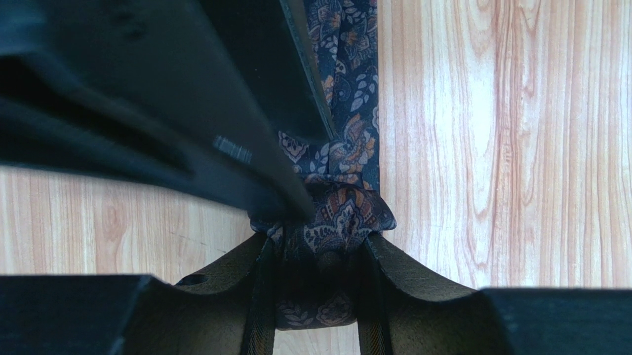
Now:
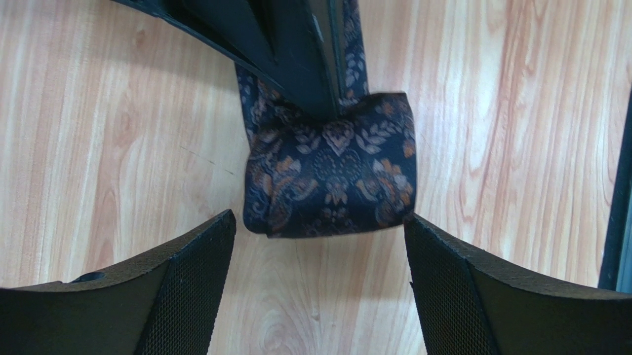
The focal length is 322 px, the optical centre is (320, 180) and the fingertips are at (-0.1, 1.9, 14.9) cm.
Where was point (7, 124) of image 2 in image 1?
[4, 234]
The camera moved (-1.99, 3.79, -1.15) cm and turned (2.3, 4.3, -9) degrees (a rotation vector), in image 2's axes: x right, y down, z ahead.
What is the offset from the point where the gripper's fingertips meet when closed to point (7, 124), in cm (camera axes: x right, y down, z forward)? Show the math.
Match in image 1: (4, 234)
Lens distortion: small
With the camera's turn undone = (4, 234) rotated by (-2.3, -4.3, 9) degrees = (-55, 196)
Shift in y = 196 - 124 = 72 px
Pixels from centre = 196 - 180 = 16 px
Depth = (focal length · move down - pixels from centre · move ahead) / shift = (322 · 3.79 - 16 · (-1.15)) / 72 = (1220.38 - (-18.4)) / 72 = 1238.78 / 72 = 17.2 cm
Right of the camera ≈ -17.0 cm
Down from the camera ≈ -3.0 cm
Offset = (right, down, depth) - fingertips = (-17.0, -3.0, 17.2) - (-0.1, 1.9, 14.9) = (-16.9, -4.9, 2.3) cm
Would the fingertips close on that exact spot? no
